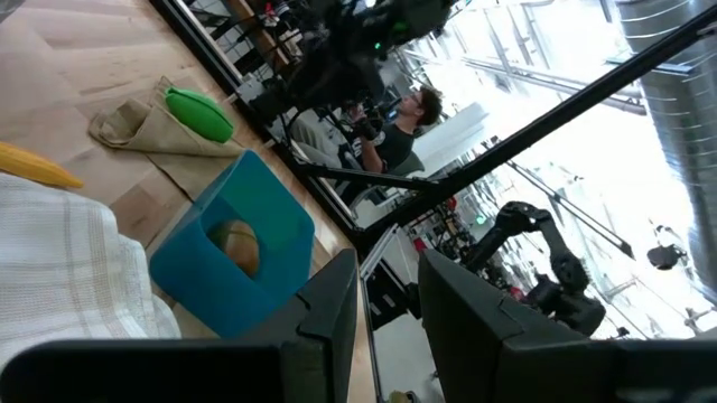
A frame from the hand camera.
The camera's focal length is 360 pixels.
Sideways bump of the brown round toy fruit at pixel (232,236) with the gripper: leading edge is left or right, camera view? left
Would a gripper nudging the brown round toy fruit at pixel (232,236) straight to the image's closest side edge push it right or left? left
Relative to the white cloth at pixel (75,291), is steering to the right a move toward or away from it? away from
